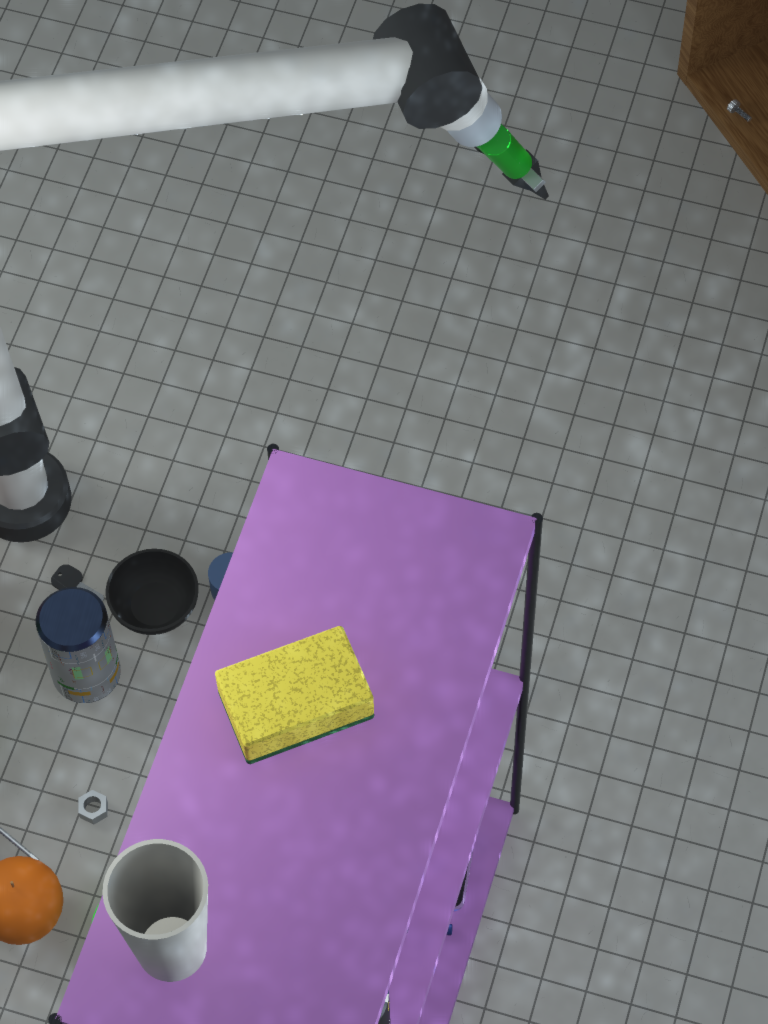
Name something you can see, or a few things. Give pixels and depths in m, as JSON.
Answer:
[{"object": "bowl", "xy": [152, 591], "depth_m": 2.451}, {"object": "can", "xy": [78, 644], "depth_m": 2.294}]

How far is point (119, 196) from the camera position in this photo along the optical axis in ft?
8.801

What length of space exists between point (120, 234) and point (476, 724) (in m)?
0.835

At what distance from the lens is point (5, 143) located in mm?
1983

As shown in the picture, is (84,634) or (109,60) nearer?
(84,634)

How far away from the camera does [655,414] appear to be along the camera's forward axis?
2.542 metres

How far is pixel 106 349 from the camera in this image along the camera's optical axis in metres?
2.590

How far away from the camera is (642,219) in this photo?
265.7 centimetres

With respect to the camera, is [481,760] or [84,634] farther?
[84,634]

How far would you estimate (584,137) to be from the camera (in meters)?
2.710

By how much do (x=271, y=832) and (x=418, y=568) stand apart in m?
0.227

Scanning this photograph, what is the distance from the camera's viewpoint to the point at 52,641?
2296 mm

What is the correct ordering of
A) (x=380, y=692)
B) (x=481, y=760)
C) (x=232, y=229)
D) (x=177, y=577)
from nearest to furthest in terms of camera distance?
(x=380, y=692)
(x=481, y=760)
(x=177, y=577)
(x=232, y=229)

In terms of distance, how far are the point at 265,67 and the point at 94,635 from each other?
560 mm

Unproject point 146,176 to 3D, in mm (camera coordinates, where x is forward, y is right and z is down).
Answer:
(2694, -254, -359)

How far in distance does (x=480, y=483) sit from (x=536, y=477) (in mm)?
56

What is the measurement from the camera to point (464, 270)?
8.628 ft

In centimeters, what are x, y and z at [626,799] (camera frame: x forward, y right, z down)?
(234.3, 22.6, 26.8)
